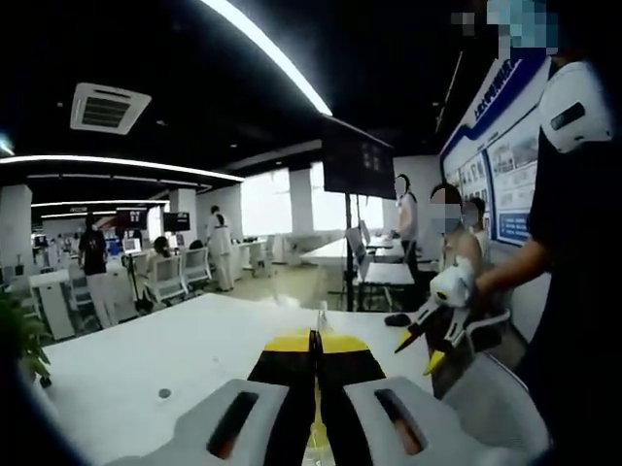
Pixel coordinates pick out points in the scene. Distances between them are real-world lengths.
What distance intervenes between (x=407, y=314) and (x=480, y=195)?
232.7 centimetres

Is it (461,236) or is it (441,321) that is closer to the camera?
(441,321)

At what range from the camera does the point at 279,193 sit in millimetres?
5478

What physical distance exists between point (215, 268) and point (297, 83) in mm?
3229

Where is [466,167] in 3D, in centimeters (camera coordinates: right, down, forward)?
(226.7, -97.2, 232.4)

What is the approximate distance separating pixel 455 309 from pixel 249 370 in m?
0.52

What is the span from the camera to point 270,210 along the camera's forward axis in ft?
18.21

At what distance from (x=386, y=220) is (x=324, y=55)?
368.7cm

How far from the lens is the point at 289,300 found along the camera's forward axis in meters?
2.98

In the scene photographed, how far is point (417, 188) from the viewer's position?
13.594 ft

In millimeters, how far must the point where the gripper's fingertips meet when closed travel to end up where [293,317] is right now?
749

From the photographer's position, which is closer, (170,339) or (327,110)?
(170,339)

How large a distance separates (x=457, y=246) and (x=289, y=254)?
4.74 metres

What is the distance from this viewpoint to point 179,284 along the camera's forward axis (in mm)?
2167

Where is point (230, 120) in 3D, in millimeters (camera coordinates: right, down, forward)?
(-1386, -1858, 2846)

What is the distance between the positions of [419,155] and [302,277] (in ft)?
12.56

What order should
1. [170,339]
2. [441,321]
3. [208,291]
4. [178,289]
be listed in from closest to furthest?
[441,321], [170,339], [178,289], [208,291]

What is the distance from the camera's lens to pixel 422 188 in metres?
4.10

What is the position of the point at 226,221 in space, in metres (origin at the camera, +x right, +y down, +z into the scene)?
(-1.591, -0.201, 3.508)

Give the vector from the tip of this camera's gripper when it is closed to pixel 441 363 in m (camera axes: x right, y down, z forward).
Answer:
(0.203, 0.156, 0.104)

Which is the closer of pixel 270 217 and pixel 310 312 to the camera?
pixel 310 312

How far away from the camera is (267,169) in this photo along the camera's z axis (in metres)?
5.53

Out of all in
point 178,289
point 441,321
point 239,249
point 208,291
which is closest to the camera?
point 441,321

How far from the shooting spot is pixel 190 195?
18.326 ft

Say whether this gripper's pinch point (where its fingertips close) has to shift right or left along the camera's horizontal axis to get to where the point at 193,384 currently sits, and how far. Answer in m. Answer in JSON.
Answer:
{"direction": "left", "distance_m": 0.310}

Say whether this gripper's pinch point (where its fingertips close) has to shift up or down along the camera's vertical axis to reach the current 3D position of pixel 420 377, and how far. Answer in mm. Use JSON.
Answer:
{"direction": "down", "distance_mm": 303}

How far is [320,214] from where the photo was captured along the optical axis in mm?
5163
